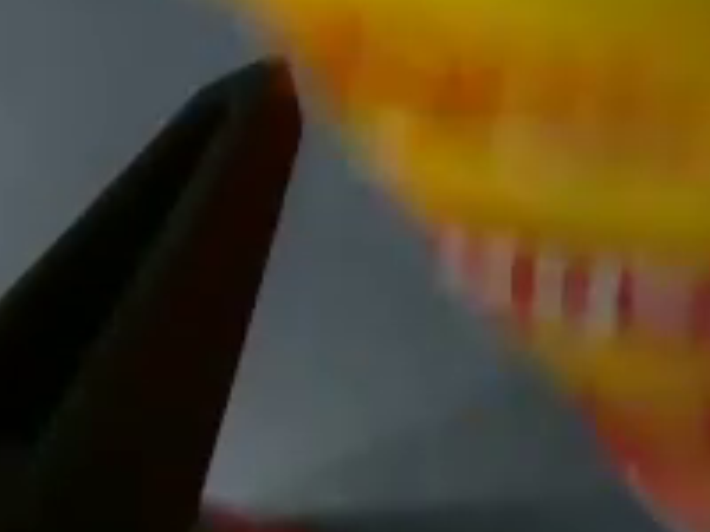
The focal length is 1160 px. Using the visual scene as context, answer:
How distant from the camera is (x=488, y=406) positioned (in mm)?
244

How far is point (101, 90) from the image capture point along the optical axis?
305mm

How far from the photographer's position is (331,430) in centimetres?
25.3

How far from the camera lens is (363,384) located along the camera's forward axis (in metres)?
0.255

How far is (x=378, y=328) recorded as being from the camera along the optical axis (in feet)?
0.849

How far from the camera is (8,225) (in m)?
0.298

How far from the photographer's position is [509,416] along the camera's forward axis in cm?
24.1

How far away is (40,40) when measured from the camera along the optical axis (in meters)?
0.317
